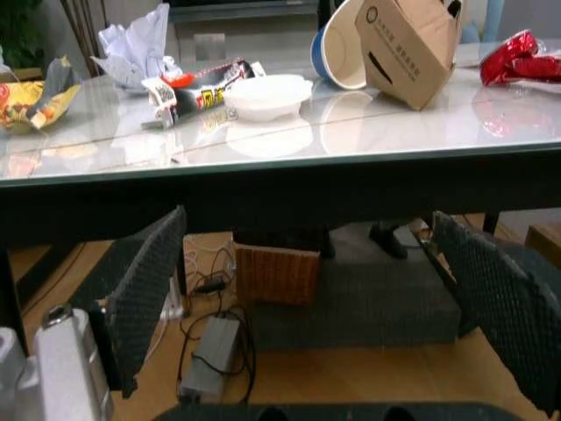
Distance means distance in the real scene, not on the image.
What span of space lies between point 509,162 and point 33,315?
1713 mm

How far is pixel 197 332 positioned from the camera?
1.171 m

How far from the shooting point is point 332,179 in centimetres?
20.2

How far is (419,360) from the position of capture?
1.026m

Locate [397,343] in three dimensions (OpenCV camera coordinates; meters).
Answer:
(0.453, 0.381, 1.081)

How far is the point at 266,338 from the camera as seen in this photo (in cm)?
108.1

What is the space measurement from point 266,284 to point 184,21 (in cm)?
195.2

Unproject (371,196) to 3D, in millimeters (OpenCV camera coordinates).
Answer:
(68, -7, 208)

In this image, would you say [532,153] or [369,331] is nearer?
[532,153]

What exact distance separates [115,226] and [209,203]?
0.243 ft

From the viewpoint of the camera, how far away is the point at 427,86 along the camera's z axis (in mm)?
265

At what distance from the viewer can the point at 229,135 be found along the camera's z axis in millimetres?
246

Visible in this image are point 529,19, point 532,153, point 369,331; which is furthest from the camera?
point 529,19

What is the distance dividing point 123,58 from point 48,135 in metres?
0.146

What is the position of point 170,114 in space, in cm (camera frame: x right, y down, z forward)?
(-10.4, -6.9, 27.2)

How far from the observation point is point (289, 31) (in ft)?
7.994

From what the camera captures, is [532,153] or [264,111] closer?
[532,153]

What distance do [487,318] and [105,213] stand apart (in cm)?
22.8

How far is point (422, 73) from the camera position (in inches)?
10.41

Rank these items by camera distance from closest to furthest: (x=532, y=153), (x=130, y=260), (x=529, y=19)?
(x=130, y=260)
(x=532, y=153)
(x=529, y=19)

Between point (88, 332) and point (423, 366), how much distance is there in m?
1.170

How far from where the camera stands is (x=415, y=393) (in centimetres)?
94.0
